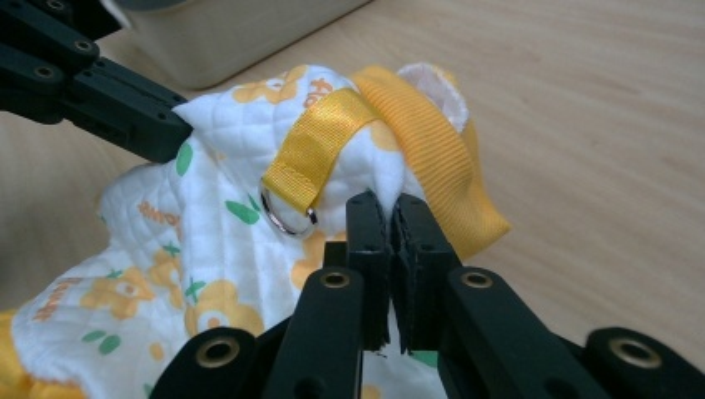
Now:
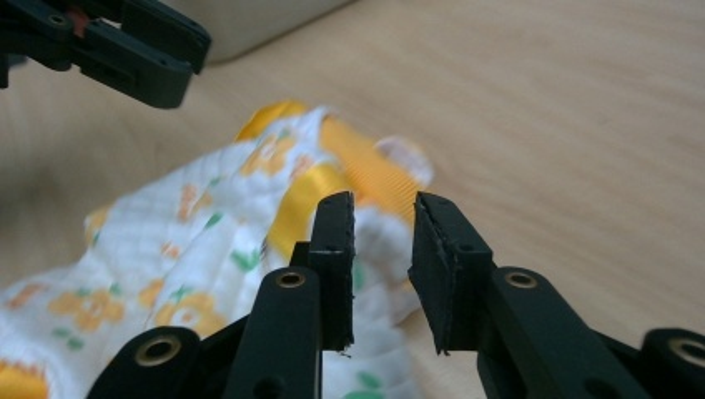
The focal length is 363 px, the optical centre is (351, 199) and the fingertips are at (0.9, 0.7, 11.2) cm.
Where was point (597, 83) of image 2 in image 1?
[588, 101]
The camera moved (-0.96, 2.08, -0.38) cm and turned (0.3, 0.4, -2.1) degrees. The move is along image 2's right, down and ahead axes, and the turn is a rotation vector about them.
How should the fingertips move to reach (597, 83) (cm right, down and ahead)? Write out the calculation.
Same point in image 1: (588, 101)
Lens distortion: small
Without the rotation = (588, 101) rotated by (-0.3, -0.4, 2.1) degrees = (587, 112)
Shift in y = 112 - 83 = 29 px
Pixels from centre = 112 - 199 = -87 px
Depth = (focal length * move down - pixels from centre * move ahead) / shift = (363 * 2.08 - (-87) * (-0.38)) / 29 = (755.04 - 33.06) / 29 = 721.98 / 29 = 24.9 cm
Right of the camera ~ 17.1 cm
Down from the camera ~ -8.0 cm
Offset = (right, down, depth) - fingertips = (17.1, -8.0, 24.9) - (0.9, 0.7, 11.2) = (16.2, -8.7, 13.7) cm
Between the fingers? no
